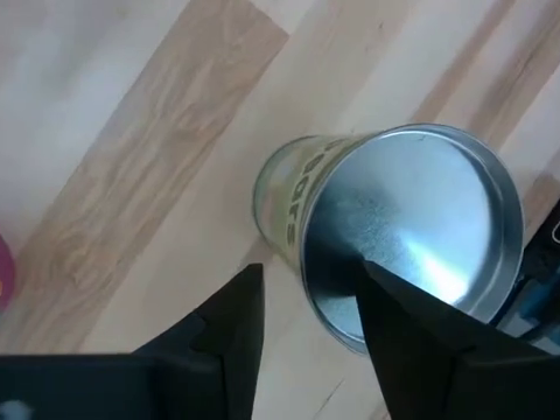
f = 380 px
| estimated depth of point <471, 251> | 12.0 centimeters |
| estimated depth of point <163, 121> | 17.5 centimeters |
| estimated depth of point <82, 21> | 16.2 centimeters |
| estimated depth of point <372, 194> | 11.0 centimeters |
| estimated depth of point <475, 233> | 11.9 centimeters |
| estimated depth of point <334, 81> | 18.7 centimeters |
